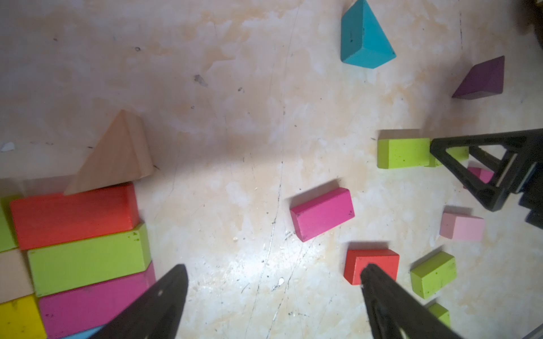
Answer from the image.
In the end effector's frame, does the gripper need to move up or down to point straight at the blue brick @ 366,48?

up

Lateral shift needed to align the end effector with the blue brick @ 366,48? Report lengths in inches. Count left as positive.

-3.2

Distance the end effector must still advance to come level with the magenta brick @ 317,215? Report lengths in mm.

77

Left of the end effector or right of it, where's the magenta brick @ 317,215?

right

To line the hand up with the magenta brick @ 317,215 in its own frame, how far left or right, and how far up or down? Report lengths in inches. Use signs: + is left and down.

(-1.6, 1.2)

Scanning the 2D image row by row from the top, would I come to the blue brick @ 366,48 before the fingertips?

yes

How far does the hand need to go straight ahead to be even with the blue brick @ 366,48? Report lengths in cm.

12.9

